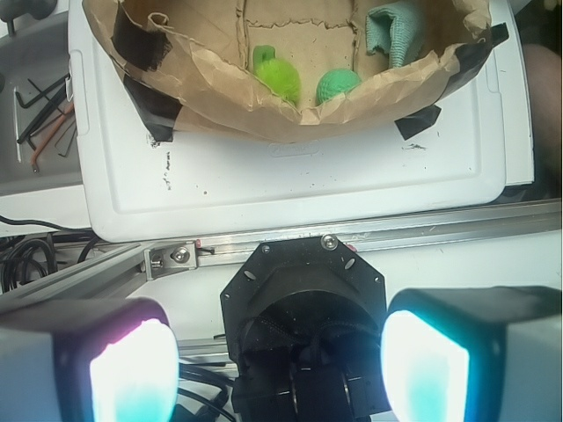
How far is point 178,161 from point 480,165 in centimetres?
30.0

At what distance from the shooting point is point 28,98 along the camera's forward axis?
28.5 cm

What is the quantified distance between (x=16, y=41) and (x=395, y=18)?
0.38 meters

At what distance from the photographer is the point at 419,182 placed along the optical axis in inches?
11.00

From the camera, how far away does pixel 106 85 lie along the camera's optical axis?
0.858 feet

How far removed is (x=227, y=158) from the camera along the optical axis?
27.0cm

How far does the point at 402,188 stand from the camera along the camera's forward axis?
277 millimetres

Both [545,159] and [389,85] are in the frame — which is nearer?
[389,85]

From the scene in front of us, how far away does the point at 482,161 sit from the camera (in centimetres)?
28.1

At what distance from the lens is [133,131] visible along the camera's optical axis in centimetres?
26.6

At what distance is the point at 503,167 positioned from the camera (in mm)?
282

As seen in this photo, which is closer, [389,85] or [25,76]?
[389,85]

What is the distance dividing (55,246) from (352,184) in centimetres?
30.3

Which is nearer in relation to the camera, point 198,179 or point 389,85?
point 389,85

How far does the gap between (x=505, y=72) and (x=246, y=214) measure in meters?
0.31

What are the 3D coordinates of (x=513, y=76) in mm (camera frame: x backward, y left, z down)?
(-278, -260, -147)

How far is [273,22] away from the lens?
269 millimetres

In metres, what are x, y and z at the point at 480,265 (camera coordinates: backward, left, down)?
(-0.285, -0.219, 0.052)

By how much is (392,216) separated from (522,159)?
0.518 ft

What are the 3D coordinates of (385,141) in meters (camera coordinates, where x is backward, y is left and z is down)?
(-0.277, -0.114, -0.070)

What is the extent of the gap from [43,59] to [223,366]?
0.36 m
